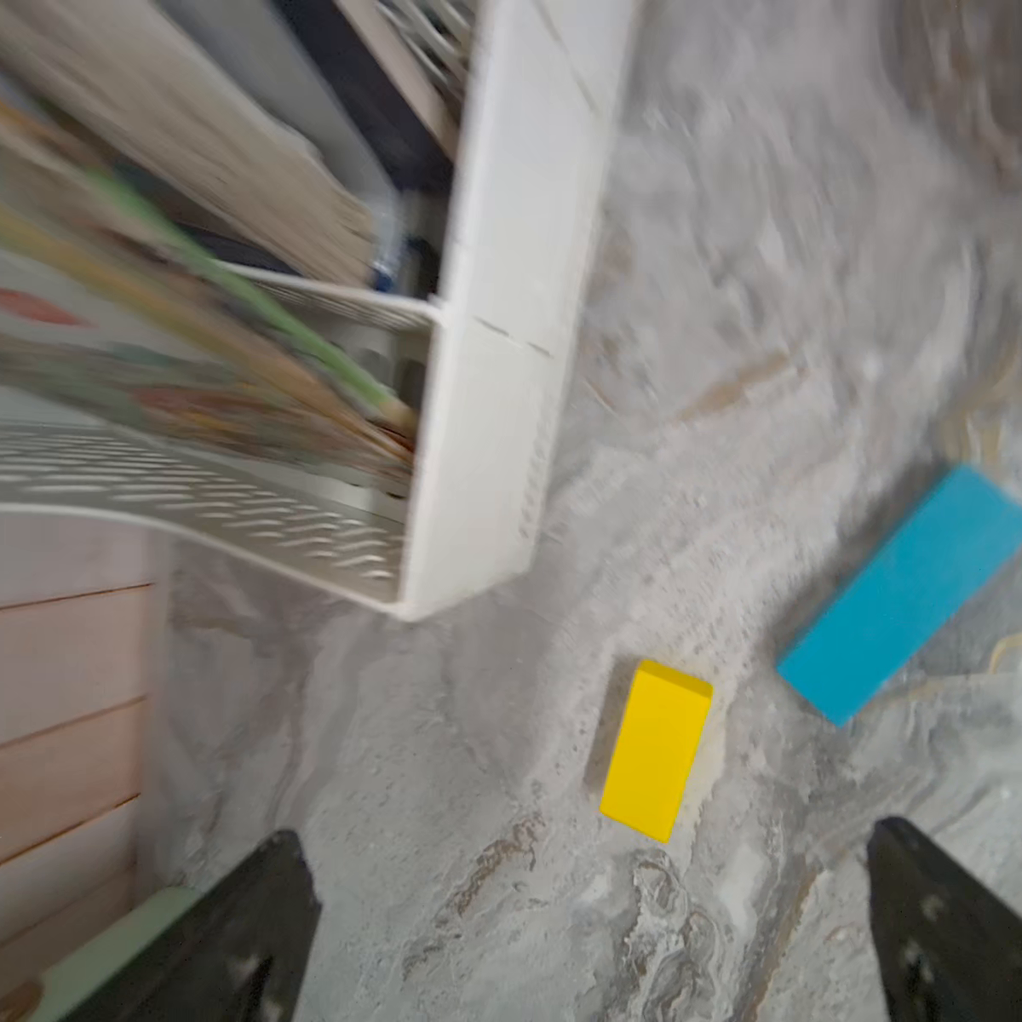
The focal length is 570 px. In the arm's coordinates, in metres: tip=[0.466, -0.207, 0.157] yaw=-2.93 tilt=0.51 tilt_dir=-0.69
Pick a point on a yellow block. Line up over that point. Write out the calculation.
Yellow block: at (668, 700)
Going straight down, the gripper lands at: (707, 630)
Error right in the image ≈ -0.012 m
Error up in the image ≈ -0.022 m
Image right, in the arm's axes = (cos(yaw), sin(yaw)) = (cos(-2.93), sin(-2.93)) = (-0.978, -0.210)
Image up, in the arm's axes = (-sin(yaw), cos(yaw)) = (0.210, -0.978)
Move = error right · image right + error up · image up = -0.012 · (-0.978, -0.210) + (-0.022) · (0.210, -0.978) = (0.007, 0.024) m
New position = tip + move = (0.466, -0.207) + (0.007, 0.024) = (0.473, -0.183) m
Length of the move = √(0.007² + 0.024²) = 0.025 m
Already lined up (within 0.02 m)? 0.025 ≥ 0.02, so no
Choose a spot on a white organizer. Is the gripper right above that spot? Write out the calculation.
White organizer: at (459, 551)
Going straight down, the gripper lands at: (707, 630)
Error right in the image ≈ -0.068 m
Error up in the image ≈ 0.036 m
Image right, in the arm's axes = (cos(yaw), sin(yaw)) = (cos(-2.93), sin(-2.93)) = (-0.978, -0.210)
Image up, in the arm's axes = (-sin(yaw), cos(yaw)) = (0.210, -0.978)
Move = error right · image right + error up · image up = -0.068 · (-0.978, -0.210) + 0.036 · (0.210, -0.978) = (0.074, -0.021) m
New position = tip + move = (0.466, -0.207) + (0.074, -0.021) = (0.540, -0.228) m
Length of the move = √(0.074² + (-0.021)²) = 0.077 m
Lined up (within 0.02 m)? 0.077 ≥ 0.02, so no
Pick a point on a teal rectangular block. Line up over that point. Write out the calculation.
Teal rectangular block: at (964, 530)
Going straight down, the gripper lands at: (707, 630)
Error right in the image ≈ 0.085 m
Error up in the image ≈ 0.041 m
Image right, in the arm's axes = (cos(yaw), sin(yaw)) = (cos(-2.93), sin(-2.93)) = (-0.978, -0.210)
Image up, in the arm's axes = (-sin(yaw), cos(yaw)) = (0.210, -0.978)
Move = error right · image right + error up · image up = 0.085 · (-0.978, -0.210) + 0.041 · (0.210, -0.978) = (-0.075, -0.058) m
New position = tip + move = (0.466, -0.207) + (-0.075, -0.058) = (0.391, -0.265) m
Length of the move = √((-0.075)² + (-0.058)²) = 0.095 m
Already lined up (within 0.02 m)? 0.095 ≥ 0.02, so no
